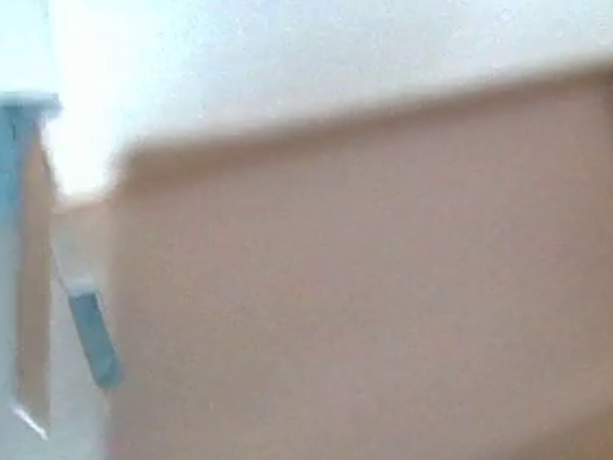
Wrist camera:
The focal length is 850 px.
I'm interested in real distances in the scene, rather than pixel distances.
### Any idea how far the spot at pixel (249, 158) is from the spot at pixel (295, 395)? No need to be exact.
5 cm.

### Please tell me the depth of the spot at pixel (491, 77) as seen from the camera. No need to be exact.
20 cm.

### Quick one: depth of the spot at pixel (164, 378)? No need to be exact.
19 cm.

